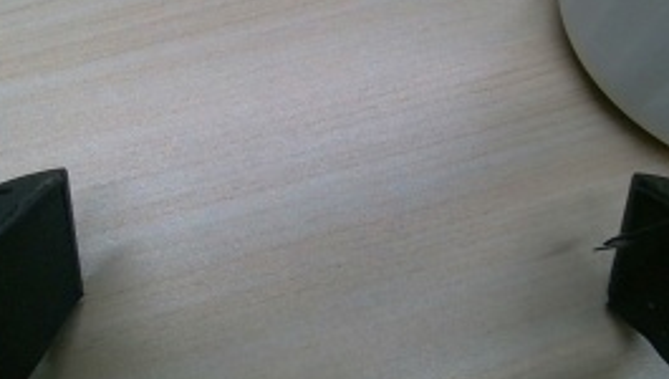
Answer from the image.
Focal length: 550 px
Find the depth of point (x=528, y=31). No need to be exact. Depth: 0.13 meters.
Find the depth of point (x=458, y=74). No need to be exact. Depth: 0.12 meters.
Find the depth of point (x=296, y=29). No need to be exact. Depth: 0.13 meters.
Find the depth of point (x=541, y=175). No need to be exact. Depth: 0.12 meters.
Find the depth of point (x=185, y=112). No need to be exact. Depth: 0.12 meters.
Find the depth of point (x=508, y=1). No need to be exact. Depth: 0.13 meters.
